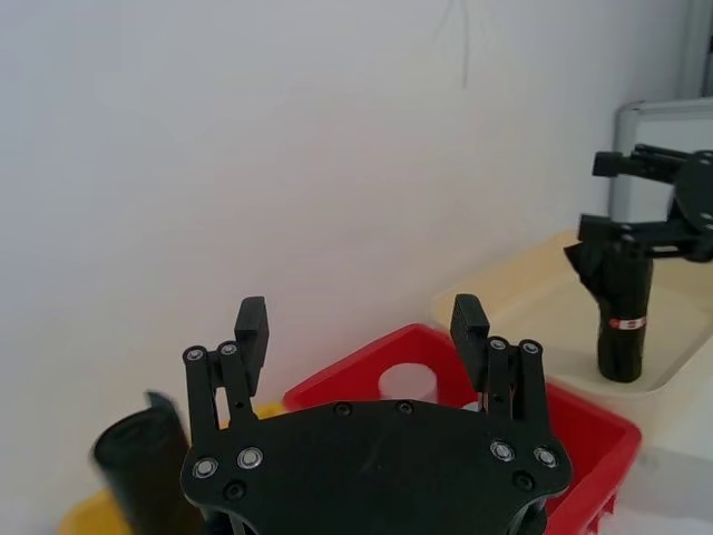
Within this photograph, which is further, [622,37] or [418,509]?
[622,37]

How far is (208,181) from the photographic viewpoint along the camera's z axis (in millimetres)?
378

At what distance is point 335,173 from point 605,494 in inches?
14.13

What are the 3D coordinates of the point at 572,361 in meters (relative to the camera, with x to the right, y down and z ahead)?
(0.266, 0.113, 0.534)

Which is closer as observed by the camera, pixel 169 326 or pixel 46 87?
pixel 46 87

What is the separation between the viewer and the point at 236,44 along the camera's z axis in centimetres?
36.6

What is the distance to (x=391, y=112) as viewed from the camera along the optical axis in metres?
0.489

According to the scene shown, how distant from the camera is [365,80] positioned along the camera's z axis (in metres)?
0.457

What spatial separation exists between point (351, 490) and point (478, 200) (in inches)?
23.05

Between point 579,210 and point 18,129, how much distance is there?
82.6cm

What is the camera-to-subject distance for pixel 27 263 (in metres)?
0.307

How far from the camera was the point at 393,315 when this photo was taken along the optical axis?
0.574 meters

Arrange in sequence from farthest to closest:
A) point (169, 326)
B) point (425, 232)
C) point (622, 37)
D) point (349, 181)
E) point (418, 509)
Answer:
point (622, 37) → point (425, 232) → point (349, 181) → point (169, 326) → point (418, 509)

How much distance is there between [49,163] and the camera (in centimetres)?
30.4

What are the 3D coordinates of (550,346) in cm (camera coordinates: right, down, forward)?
(25.7, 10.1, 57.3)

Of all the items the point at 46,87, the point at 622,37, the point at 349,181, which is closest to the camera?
the point at 46,87

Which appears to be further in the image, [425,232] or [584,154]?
[584,154]

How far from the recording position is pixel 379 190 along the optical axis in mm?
508

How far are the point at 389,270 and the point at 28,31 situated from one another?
402 millimetres

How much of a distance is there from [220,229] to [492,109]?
41.2 cm

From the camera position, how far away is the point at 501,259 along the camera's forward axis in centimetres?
70.0

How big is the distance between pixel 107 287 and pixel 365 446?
0.317m

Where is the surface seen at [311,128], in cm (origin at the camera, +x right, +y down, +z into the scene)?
(-4.3, -13.8, 43.1)
